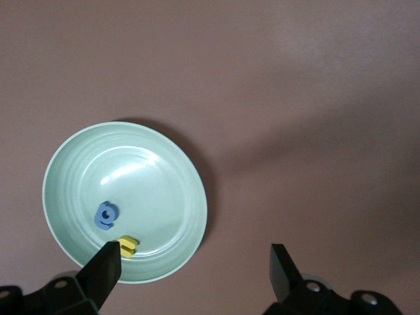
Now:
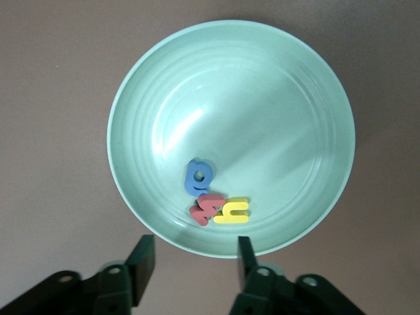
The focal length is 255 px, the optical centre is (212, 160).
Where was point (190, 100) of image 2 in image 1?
[109, 163]
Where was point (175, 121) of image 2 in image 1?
[96, 174]
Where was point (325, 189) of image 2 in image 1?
[184, 246]
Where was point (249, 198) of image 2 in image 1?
[138, 240]
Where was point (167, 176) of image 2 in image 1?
[83, 210]
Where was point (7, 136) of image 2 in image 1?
out of view
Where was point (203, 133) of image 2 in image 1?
[113, 187]
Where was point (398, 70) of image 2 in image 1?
[245, 178]
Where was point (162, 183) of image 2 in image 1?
[78, 214]
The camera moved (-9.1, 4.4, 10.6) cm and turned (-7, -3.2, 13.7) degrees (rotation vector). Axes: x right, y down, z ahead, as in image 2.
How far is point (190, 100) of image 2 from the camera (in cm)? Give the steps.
In image 1: (109, 163)
Lens distortion: small
Corrected for the turn = (109, 163) rotated by (7, 3.2, -13.7) degrees = (125, 155)
Shift in x = 125 - 190 = -65 px
Pixels from centre = 125 - 212 = -87 px
Depth = (focal length * move right - pixels from centre * move ahead) / shift = (255 * (-9.1) - (-87) * 10.6) / (-65) = (-2320.5 - (-922.2)) / (-65) = -1398.3 / (-65) = 21.5 cm
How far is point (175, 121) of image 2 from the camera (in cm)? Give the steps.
In image 1: (96, 174)
Lens distortion: small
Corrected for the turn = (96, 174) rotated by (7, 3.2, -13.7) degrees = (116, 168)
Shift in x = 116 - 175 = -59 px
Pixels from centre = 116 - 212 = -96 px
Depth = (focal length * move right - pixels from centre * move ahead) / shift = (255 * (-9.1) - (-96) * 10.6) / (-59) = (-2320.5 - (-1017.6)) / (-59) = -1302.9 / (-59) = 22.1 cm
